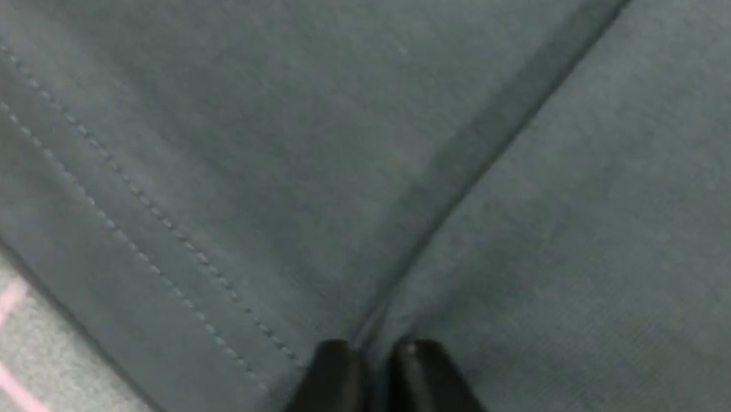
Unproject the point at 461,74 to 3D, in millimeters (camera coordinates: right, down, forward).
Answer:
(13, -17, 112)

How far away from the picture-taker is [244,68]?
118 mm

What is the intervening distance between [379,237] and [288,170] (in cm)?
1.6

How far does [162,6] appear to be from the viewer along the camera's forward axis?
118 millimetres

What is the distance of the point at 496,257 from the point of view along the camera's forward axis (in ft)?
0.38

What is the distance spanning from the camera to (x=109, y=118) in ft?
0.40

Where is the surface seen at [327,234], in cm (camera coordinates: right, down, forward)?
(-0.5, 0.4, 12.0)

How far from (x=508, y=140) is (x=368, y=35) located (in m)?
0.02

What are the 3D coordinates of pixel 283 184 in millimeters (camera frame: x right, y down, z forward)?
(-12, -3, 120)

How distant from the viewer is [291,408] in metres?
0.10

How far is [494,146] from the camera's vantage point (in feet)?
0.38

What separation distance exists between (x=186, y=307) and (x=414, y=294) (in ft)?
0.11

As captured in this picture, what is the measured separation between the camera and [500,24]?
0.11m

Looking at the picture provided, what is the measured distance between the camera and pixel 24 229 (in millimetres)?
127

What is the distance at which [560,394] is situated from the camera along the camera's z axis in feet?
0.38

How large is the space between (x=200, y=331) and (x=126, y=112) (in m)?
0.03

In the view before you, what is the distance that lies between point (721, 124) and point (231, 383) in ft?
0.24
